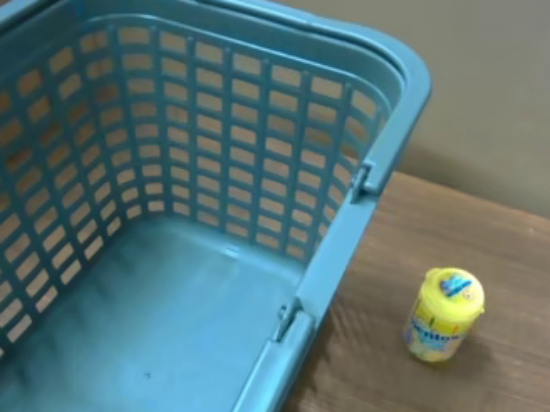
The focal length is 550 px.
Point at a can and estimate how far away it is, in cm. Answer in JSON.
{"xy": [450, 303], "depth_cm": 48.1}
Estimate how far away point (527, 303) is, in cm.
60.5
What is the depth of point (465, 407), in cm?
51.9
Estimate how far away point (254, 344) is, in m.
0.52
